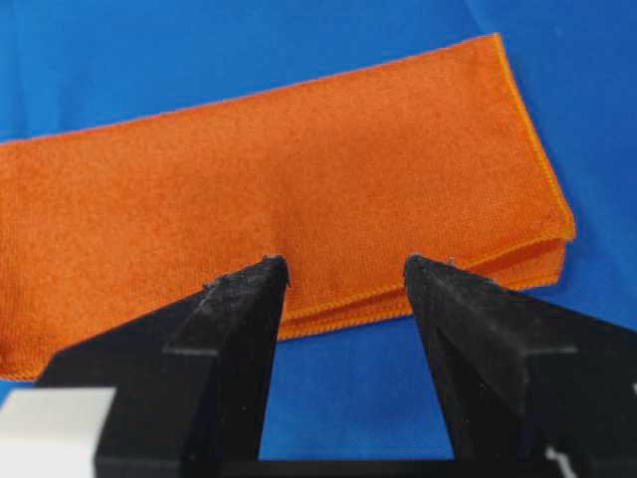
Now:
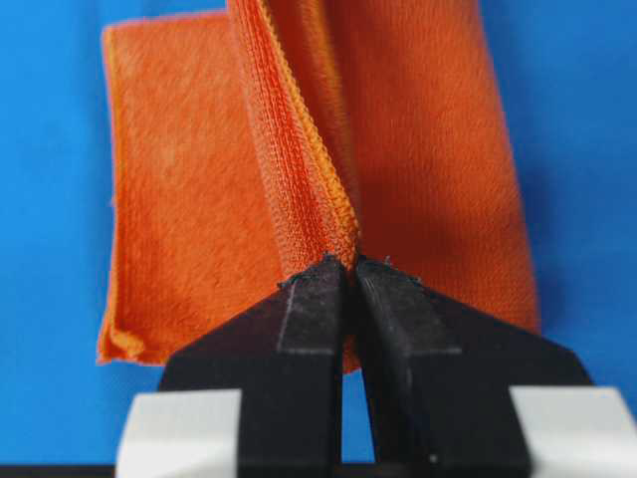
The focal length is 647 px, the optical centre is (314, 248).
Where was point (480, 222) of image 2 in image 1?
[301, 247]
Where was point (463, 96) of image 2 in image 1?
[289, 173]
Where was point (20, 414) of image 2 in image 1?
out of view
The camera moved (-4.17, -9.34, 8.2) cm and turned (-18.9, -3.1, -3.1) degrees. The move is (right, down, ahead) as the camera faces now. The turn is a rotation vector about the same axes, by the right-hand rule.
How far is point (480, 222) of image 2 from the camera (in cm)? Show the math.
Same point in image 1: (301, 247)
Lens distortion: small
Corrected for the turn = (301, 247) rotated by (18.9, 3.1, 3.1) degrees = (343, 26)
Disparity in y = 26 - 222 = -196 px
Pixels from centre = 26 - 248 = -222 px
Depth = (focal length × move down - pixels from centre × move ahead) / disparity = (647 × (-9.34) - (-222) × 8.2) / (-196) = (-6042.98 - (-1820.4)) / (-196) = -4222.58 / (-196) = 21.5 cm
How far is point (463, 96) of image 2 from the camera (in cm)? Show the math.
Same point in image 1: (289, 173)
Lens distortion: small
Corrected for the turn = (289, 173) rotated by (18.9, 3.1, 3.1) degrees = (334, -61)
Disparity in y = -61 - 96 = -157 px
Pixels from centre = -61 - 248 = -309 px
Depth = (focal length × move down - pixels from centre × move ahead) / disparity = (647 × (-9.34) - (-309) × 8.2) / (-157) = (-6042.98 - (-2533.8)) / (-157) = -3509.18 / (-157) = 22.4 cm
